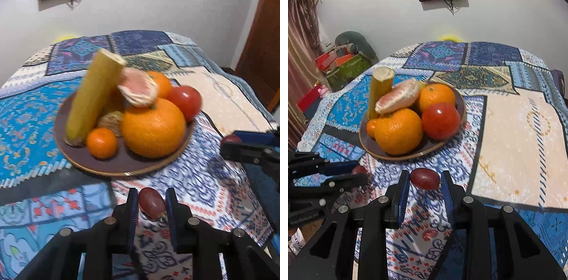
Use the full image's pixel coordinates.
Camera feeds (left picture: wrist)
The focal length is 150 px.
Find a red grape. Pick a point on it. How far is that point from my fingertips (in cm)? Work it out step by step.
Where the fingertips would meet: pixel (153, 193), depth ≈ 13.1 cm
Red grape: pixel (151, 205), depth ≈ 11.0 cm
Ahead = object depth - fingertip depth = 11.0 - 13.1 = -2.1 cm
Right of the fingertips ≈ -0.1 cm
Down from the fingertips ≈ 0.4 cm
Distance = √(ahead² + right² + down²) = √((-2.1)² + (-0.1)² + 0.4²) = 2.1 cm
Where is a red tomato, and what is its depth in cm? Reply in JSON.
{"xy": [185, 101], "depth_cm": 16.7}
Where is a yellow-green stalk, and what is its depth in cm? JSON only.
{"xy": [93, 97], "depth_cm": 13.1}
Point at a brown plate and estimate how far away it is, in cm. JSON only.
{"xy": [113, 165], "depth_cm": 15.3}
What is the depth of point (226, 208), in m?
0.146
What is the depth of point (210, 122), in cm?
22.5
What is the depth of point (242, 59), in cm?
147.8
